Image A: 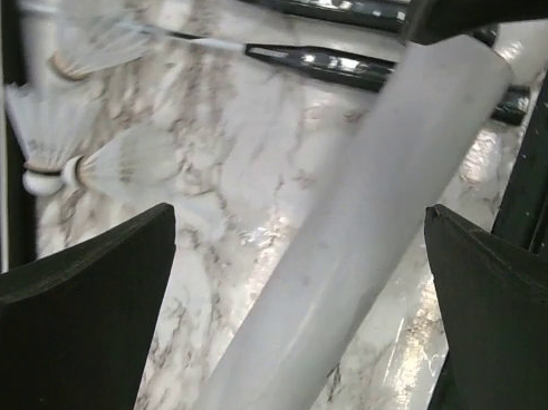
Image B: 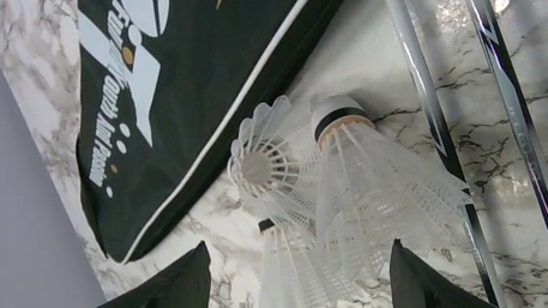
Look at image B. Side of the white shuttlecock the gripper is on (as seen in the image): left
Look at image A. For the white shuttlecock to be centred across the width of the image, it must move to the right.
